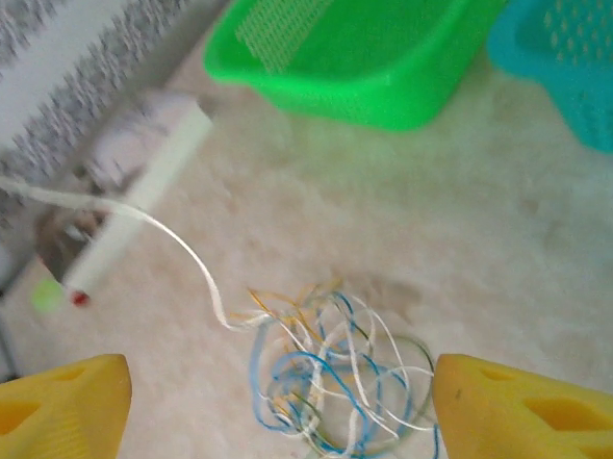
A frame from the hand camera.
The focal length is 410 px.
**Question:** Pushing the teal basket at 552,36 from its left side in the image, would it travel toward the edge or the middle of the photo?
**Answer:** The edge

**Question:** Is a rightward sweep from the image centre the one that risks meeting the teal basket at 552,36?
**Answer:** Yes

